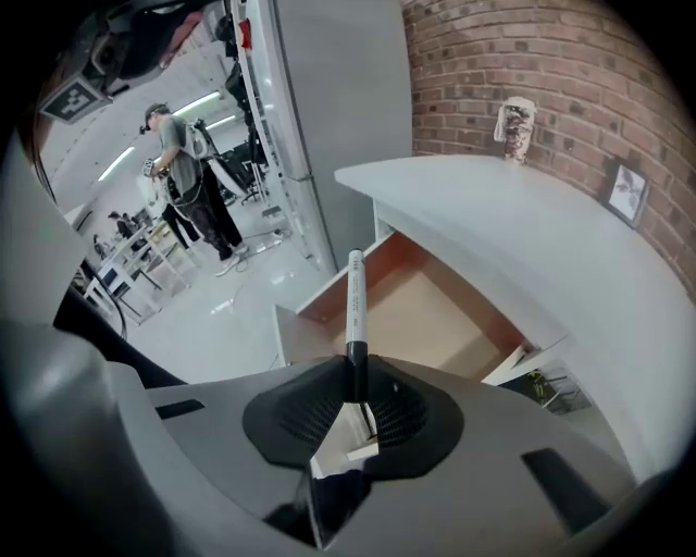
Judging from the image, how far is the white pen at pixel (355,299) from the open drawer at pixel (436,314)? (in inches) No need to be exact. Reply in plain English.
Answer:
Around 9 inches, point to point.
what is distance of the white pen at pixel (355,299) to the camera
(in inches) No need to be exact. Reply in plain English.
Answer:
Close to 5 inches.
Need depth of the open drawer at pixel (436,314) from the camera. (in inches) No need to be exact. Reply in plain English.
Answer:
Around 11 inches.
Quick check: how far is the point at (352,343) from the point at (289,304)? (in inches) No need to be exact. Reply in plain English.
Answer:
The distance is about 41 inches.
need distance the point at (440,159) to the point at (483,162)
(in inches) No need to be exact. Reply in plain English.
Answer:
Estimated: 4 inches.
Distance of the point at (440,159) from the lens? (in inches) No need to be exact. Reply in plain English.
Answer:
Its depth is about 10 inches.
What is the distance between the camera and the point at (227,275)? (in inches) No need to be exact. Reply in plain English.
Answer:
Approximately 54 inches.
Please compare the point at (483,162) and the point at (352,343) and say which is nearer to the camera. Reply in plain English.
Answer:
Pretty sure it's the point at (352,343).
